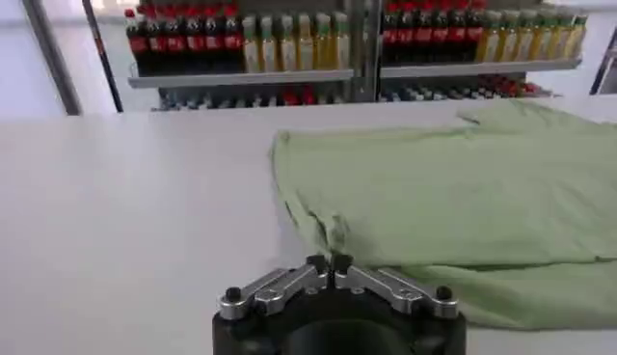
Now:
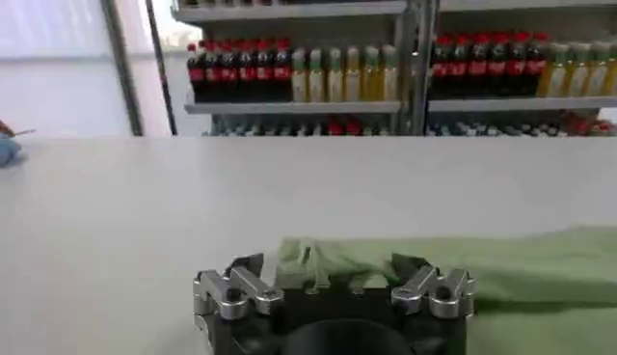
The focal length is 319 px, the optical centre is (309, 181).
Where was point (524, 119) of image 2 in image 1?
[465, 83]
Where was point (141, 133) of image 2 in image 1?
[76, 111]
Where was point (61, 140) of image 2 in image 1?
out of view
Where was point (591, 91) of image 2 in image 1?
[520, 56]
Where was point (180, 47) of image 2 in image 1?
[114, 13]
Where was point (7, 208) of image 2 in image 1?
out of view
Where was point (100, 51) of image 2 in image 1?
[10, 15]
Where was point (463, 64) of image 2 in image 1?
[410, 31]
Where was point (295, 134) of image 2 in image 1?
[250, 106]
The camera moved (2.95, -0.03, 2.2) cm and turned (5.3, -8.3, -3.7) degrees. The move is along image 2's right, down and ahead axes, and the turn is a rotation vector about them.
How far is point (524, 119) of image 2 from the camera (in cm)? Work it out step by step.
Match in image 1: (465, 83)
Lens distortion: small
With the camera's turn undone = (465, 83) rotated by (-5.3, 8.3, 3.7) degrees = (528, 120)
Parallax in x = 528 − 524 = 4 px, too small to triangulate
Estimated depth ≈ 145.9 cm
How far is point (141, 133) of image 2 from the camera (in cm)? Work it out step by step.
Match in image 1: (76, 111)
Lens distortion: small
With the camera's turn undone = (76, 111) rotated by (-5.3, 8.3, 3.7) degrees = (147, 134)
Parallax in x = 147 − 141 = 6 px, too small to triangulate
Estimated depth ≈ 204.5 cm
